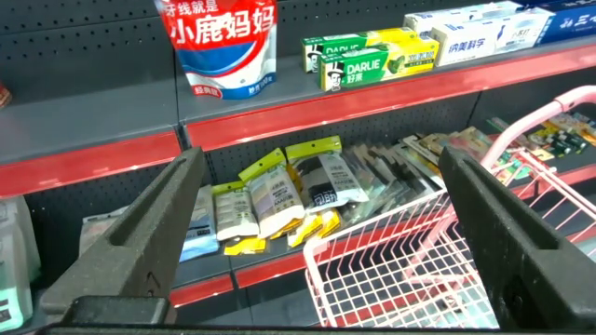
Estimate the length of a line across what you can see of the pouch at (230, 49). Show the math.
Actual size ≈ 13.6 cm
Edges: (175, 49), (276, 49)
Size in pixels = 276 − 175 = 101 px
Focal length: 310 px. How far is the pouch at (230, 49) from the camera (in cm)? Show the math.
Distance from the camera = focal length × actual size / size in pixels = 310 × 13.6 / 101 = 41.7 cm
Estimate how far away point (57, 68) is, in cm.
55.0
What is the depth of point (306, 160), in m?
0.84
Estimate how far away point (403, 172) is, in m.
0.90
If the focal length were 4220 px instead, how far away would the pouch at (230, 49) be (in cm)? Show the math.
Distance from the camera = focal length × actual size / size in pixels = 4220 × 13.6 / 101 = 568.2 cm
